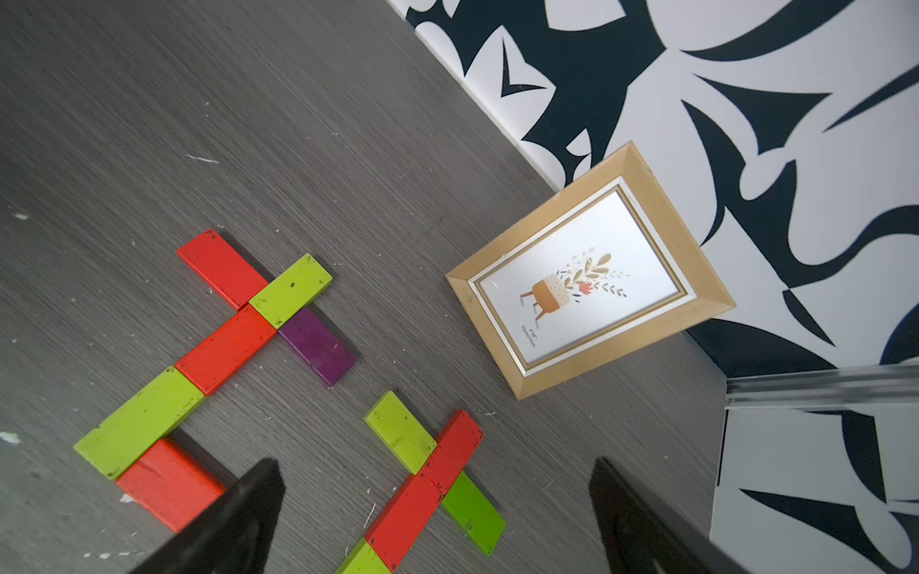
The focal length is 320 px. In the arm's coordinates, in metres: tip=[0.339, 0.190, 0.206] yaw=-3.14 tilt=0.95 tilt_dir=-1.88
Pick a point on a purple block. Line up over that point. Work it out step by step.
Purple block: at (323, 351)
Going straight down, the gripper lands at: (348, 453)
Error right in the picture ≈ -0.031 m
Error up in the picture ≈ 0.069 m
Picture right, in the arm's axes = (cos(yaw), sin(yaw)) = (cos(-3.14), sin(-3.14)) = (-1.000, -0.002)
Picture up, in the arm's axes = (-sin(yaw), cos(yaw)) = (0.002, -1.000)
Move = error right × picture right + error up × picture up = -0.031 × (-1.000, -0.002) + 0.069 × (0.002, -1.000) = (0.031, -0.069) m
Goal = tip + move = (0.339, 0.190) + (0.031, -0.069) = (0.370, 0.121) m
Length of the move = √(0.031² + (-0.069)²) = 0.076 m
Lined up before moving (within 0.02 m)? 0.076 ≥ 0.02, so no
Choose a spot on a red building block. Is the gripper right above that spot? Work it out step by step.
Red building block: at (215, 359)
Going straight down, the gripper lands at: (348, 453)
Error right in the picture ≈ -0.102 m
Error up in the picture ≈ 0.056 m
Picture right, in the arm's axes = (cos(yaw), sin(yaw)) = (cos(-3.14), sin(-3.14)) = (-1.000, -0.002)
Picture up, in the arm's axes = (-sin(yaw), cos(yaw)) = (0.002, -1.000)
Move = error right × picture right + error up × picture up = -0.102 × (-1.000, -0.002) + 0.056 × (0.002, -1.000) = (0.102, -0.056) m
Goal = tip + move = (0.339, 0.190) + (0.102, -0.056) = (0.441, 0.134) m
Length of the move = √(0.102² + (-0.056)²) = 0.116 m
Lined up (within 0.02 m)? 0.116 ≥ 0.02, so no
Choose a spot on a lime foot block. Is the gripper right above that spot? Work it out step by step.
Lime foot block: at (154, 411)
Going straight down, the gripper lands at: (348, 453)
Error right in the picture ≈ -0.128 m
Error up in the picture ≈ 0.022 m
Picture right, in the arm's axes = (cos(yaw), sin(yaw)) = (cos(-3.14), sin(-3.14)) = (-1.000, -0.002)
Picture up, in the arm's axes = (-sin(yaw), cos(yaw)) = (0.002, -1.000)
Move = error right × picture right + error up × picture up = -0.128 × (-1.000, -0.002) + 0.022 × (0.002, -1.000) = (0.128, -0.022) m
Goal = tip + move = (0.339, 0.190) + (0.128, -0.022) = (0.467, 0.168) m
Length of the move = √(0.128² + (-0.022)²) = 0.130 m
Lined up (within 0.02 m)? 0.130 ≥ 0.02, so no
